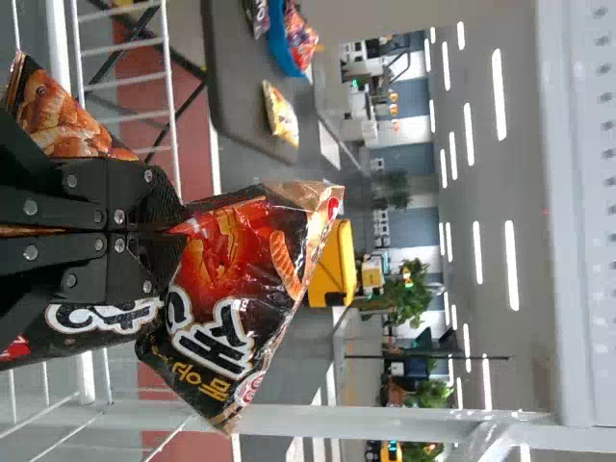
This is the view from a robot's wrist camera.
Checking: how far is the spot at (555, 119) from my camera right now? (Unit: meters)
0.215

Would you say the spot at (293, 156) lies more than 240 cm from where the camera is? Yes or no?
No

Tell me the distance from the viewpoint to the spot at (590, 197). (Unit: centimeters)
20.8

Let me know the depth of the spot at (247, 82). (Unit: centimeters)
115.8

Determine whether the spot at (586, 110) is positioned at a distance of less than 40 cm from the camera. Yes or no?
Yes

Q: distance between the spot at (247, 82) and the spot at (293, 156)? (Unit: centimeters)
40.5

